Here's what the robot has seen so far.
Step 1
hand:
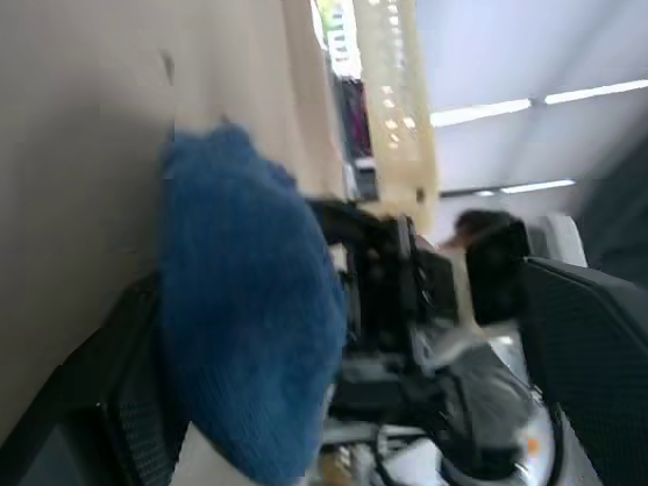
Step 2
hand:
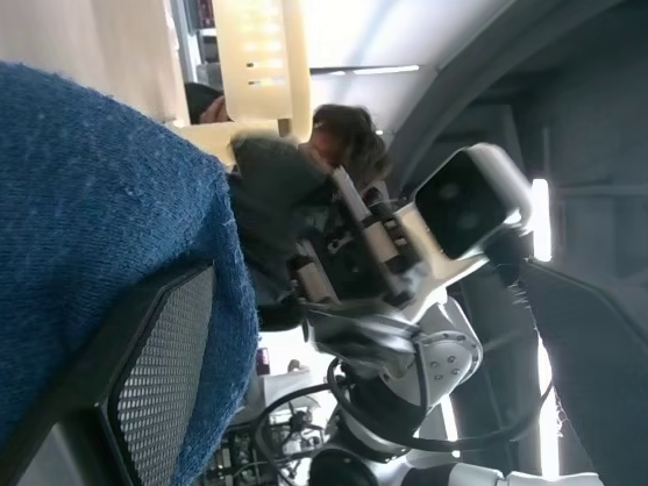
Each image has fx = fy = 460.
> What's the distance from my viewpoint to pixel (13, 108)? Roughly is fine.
about 0.07 metres
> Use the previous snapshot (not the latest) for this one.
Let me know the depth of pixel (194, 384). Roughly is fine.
about 0.07 metres
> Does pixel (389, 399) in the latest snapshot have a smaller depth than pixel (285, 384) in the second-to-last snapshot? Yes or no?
no
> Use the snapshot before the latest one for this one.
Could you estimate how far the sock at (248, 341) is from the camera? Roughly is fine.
about 0.08 metres
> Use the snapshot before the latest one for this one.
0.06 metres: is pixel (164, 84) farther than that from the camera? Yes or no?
yes
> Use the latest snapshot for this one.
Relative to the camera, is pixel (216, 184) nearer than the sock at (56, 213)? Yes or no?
no
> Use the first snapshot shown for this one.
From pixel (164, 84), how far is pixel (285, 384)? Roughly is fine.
about 0.08 metres
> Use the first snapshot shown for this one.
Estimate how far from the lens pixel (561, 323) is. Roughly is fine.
about 0.08 metres
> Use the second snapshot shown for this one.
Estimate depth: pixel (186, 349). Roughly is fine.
about 0.08 metres
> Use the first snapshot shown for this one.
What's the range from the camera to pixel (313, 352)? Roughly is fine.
about 0.08 metres
